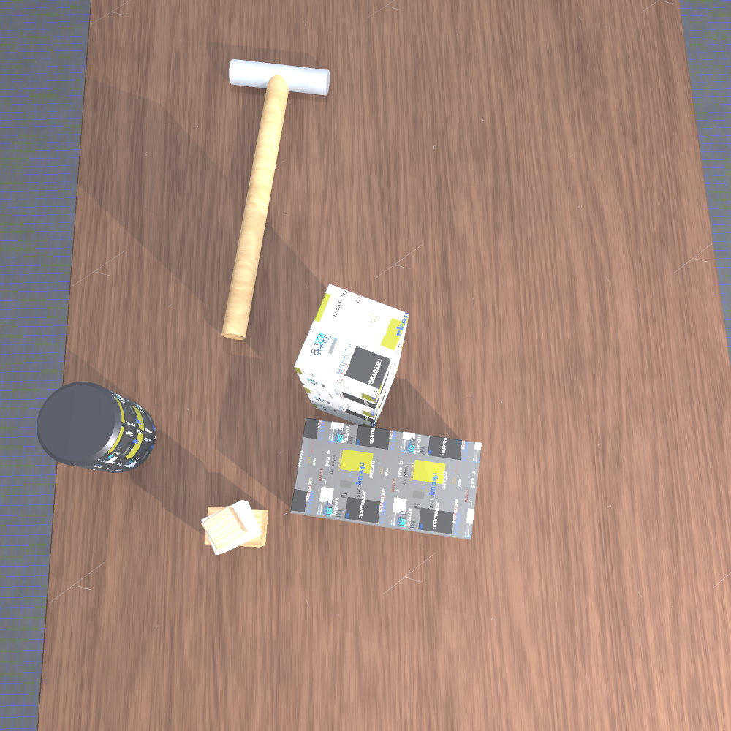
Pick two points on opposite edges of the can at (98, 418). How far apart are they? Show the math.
Actual size ≈ 7.0 cm
Endpoints: (86, 468), (106, 389)
Apparent size = √((106 - 86)² + (468 - 389)²) = 81 px
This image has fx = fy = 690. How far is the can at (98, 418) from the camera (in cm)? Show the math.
Distance = focal length × actual size / apparent size = 690 × 7.0 / 81 = 59.6 cm
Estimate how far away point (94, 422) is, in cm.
60.0
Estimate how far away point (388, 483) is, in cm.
62.6
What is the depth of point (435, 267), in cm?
74.6
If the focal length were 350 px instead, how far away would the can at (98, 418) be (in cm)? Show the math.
Distance = focal length × actual size / apparent size = 350 × 7.0 / 81 = 30.2 cm
